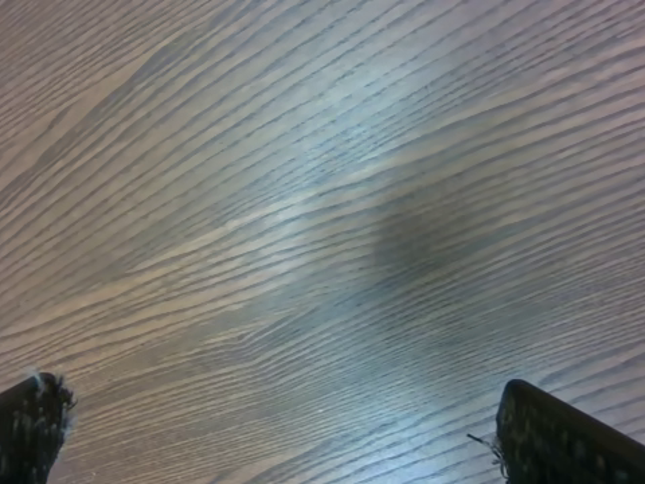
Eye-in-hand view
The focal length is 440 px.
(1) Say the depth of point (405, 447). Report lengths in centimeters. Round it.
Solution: 30 centimeters
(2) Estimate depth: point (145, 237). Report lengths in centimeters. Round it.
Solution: 29 centimeters
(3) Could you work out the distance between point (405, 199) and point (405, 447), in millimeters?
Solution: 165 millimeters
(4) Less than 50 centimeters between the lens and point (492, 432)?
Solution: Yes
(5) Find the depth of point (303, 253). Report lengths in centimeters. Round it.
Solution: 28 centimeters
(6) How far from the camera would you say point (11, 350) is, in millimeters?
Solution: 324 millimeters
